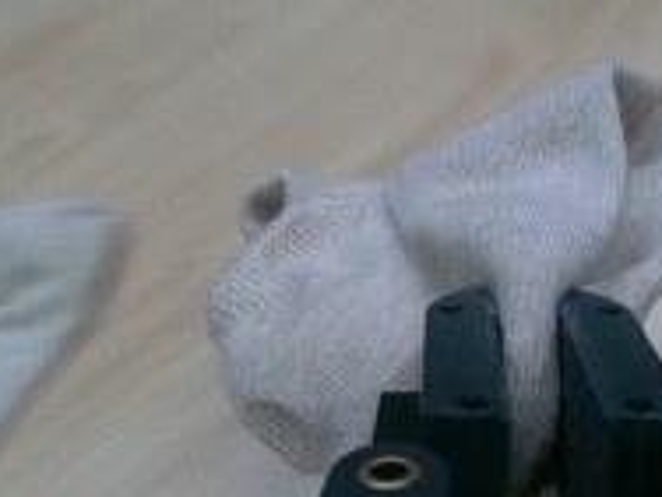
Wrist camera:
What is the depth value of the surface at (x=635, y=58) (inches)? 9.9 inches
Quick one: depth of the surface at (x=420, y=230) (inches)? 4.3 inches
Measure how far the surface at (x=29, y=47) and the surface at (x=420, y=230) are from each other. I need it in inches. 10.7 inches
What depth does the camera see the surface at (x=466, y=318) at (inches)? 3.6 inches
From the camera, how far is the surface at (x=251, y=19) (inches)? 12.5 inches
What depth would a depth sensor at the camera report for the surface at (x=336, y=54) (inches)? 11.3 inches
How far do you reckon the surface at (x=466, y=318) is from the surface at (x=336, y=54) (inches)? 8.4 inches
